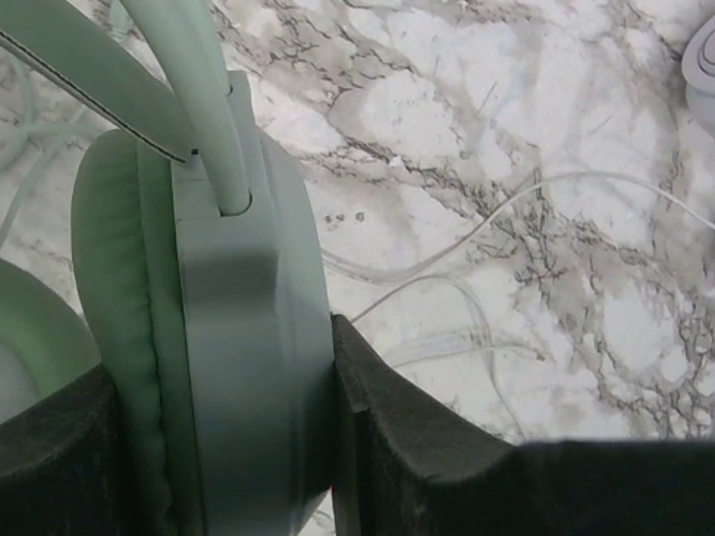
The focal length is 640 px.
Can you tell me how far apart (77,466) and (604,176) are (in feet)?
1.352

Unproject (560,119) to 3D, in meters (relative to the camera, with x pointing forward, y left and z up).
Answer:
(0.400, -0.121, 0.090)

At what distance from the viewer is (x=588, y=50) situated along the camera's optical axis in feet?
1.280

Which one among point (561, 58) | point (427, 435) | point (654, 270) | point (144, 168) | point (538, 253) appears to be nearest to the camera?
point (427, 435)

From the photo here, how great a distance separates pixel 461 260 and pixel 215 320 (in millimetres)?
325

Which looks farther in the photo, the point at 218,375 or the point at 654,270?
the point at 654,270

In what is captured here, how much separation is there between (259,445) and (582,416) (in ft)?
1.452

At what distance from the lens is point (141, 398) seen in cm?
9.6

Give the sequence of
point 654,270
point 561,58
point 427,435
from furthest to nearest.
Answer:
1. point 654,270
2. point 561,58
3. point 427,435

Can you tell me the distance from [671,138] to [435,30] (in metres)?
0.186

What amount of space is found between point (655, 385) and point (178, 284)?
49.3 centimetres

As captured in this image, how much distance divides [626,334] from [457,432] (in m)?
0.441

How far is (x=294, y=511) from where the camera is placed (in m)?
0.109

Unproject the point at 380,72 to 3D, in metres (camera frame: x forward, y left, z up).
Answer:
(0.348, -0.012, 0.106)

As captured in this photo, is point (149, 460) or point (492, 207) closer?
point (149, 460)

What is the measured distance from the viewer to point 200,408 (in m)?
0.097

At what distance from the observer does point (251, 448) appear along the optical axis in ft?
0.335

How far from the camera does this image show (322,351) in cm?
11.1

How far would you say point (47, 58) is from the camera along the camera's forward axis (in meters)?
0.082

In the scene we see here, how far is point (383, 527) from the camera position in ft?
0.220

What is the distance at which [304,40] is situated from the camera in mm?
327

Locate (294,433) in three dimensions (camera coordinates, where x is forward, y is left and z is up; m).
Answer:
(0.105, 0.011, -0.027)

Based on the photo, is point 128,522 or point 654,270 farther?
point 654,270
